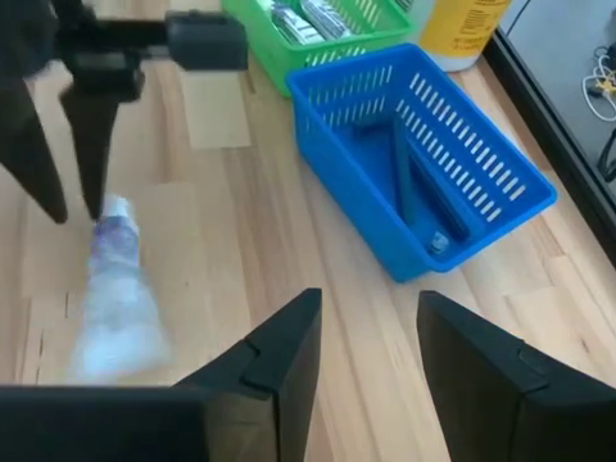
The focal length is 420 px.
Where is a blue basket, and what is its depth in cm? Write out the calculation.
Pixel: (384, 85)
Edge pixels: (336, 200), (471, 101)
Apparent size = sqrt((471 - 336)^2 + (200 - 101)^2) = 167 px
True size: about 11.4 cm
Distance = focal length * true size / apparent size = 420 * 11.4 / 167 = 28.7 cm
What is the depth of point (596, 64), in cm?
210.7
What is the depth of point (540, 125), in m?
0.366
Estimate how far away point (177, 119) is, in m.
0.288
